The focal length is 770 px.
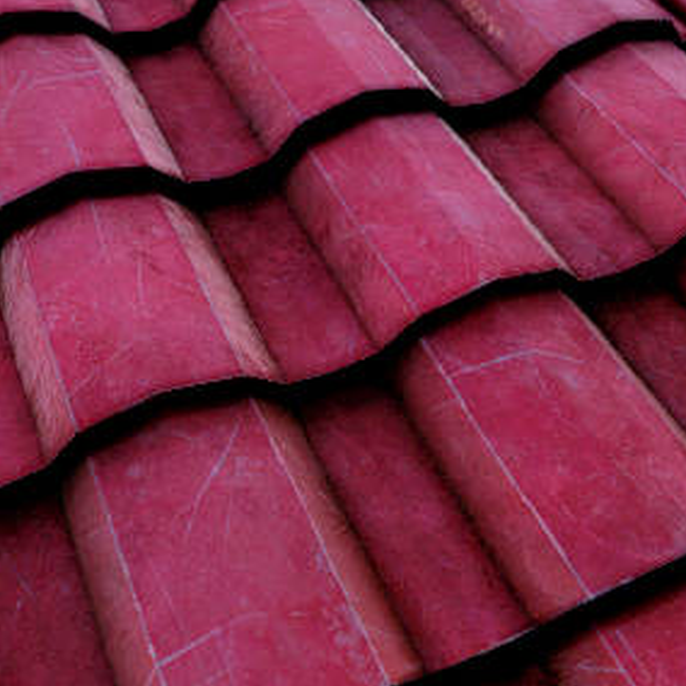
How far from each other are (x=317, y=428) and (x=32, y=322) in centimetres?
49

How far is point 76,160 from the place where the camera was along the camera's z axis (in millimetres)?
1409

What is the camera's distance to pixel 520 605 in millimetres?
1034

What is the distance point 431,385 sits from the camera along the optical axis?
124 cm

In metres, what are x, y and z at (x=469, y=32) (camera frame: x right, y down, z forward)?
(0.27, -0.64, 1.85)

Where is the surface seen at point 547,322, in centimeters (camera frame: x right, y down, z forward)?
(33, -2, 128)

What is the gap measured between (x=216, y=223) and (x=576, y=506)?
0.84 meters

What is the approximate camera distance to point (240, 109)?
65.5 inches

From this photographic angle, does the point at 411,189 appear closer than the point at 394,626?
No

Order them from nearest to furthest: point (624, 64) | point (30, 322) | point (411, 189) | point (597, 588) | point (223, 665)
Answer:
point (223, 665)
point (597, 588)
point (30, 322)
point (411, 189)
point (624, 64)

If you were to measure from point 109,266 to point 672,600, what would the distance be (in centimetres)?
98

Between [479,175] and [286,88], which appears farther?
[286,88]

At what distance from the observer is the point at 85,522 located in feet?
3.57

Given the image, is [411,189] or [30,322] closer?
[30,322]

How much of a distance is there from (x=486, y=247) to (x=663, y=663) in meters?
0.69

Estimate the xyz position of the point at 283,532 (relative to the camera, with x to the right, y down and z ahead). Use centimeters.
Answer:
(-8, 26, 103)

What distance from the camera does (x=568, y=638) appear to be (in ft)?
3.28

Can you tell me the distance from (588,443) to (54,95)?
1149 mm

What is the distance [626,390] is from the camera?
1199mm

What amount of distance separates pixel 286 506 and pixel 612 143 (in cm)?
97

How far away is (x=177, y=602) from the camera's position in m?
0.96

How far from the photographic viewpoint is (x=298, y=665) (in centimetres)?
89

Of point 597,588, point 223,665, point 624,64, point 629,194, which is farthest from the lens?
point 624,64
